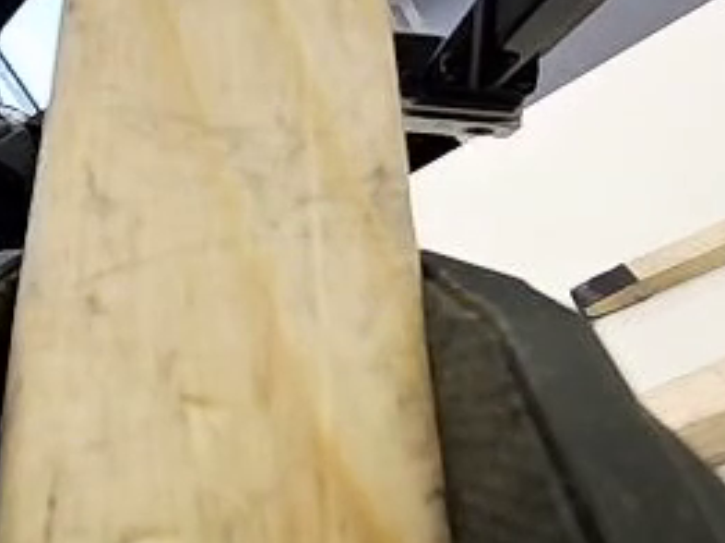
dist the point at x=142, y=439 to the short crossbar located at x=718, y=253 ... 433 mm
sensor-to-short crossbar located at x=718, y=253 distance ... 457 mm
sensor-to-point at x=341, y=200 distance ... 84 mm
